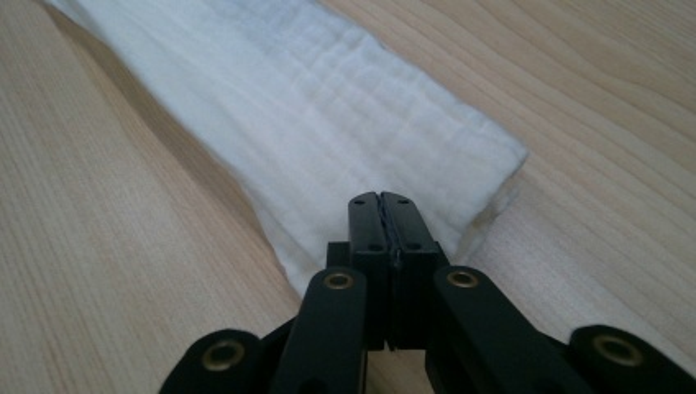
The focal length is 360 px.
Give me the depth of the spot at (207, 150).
About 13.2 cm
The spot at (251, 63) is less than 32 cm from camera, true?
Yes
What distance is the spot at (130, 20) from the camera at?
About 15.8 cm
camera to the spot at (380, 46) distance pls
About 13.3 cm
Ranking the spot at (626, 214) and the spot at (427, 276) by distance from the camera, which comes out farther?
The spot at (626, 214)
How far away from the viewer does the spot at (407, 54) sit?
About 14.6 cm
